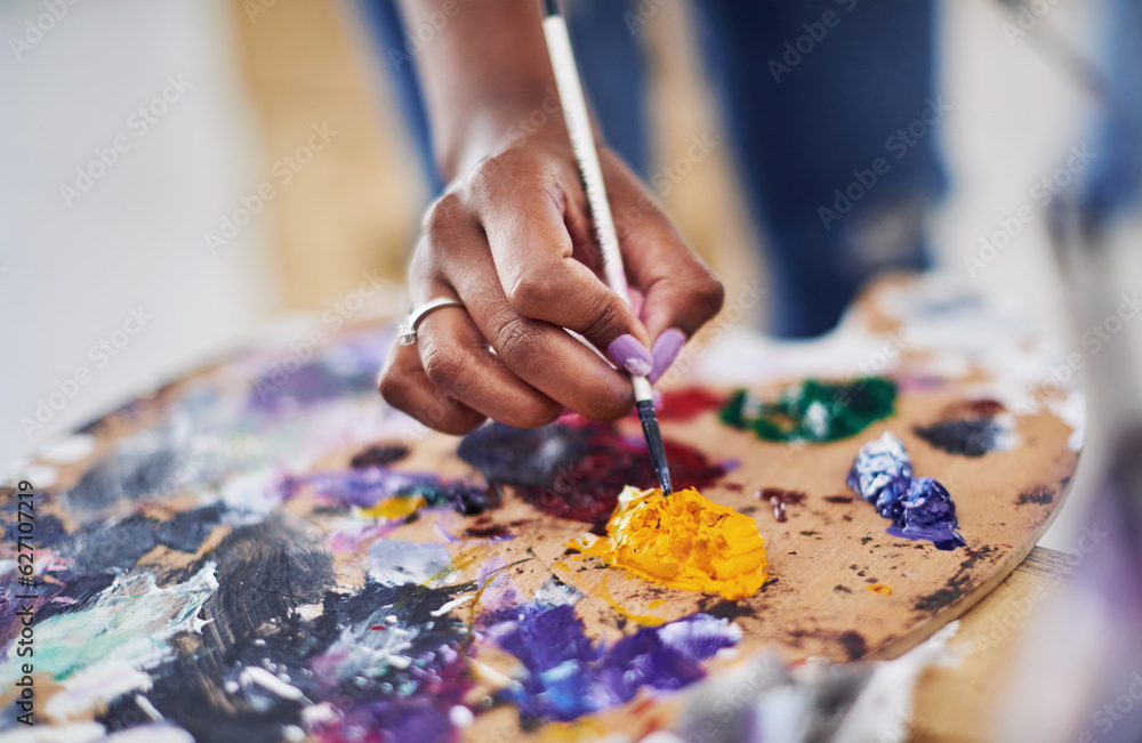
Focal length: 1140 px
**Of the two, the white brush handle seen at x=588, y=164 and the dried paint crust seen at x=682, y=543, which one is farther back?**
the white brush handle

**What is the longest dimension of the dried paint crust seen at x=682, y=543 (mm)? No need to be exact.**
46 mm

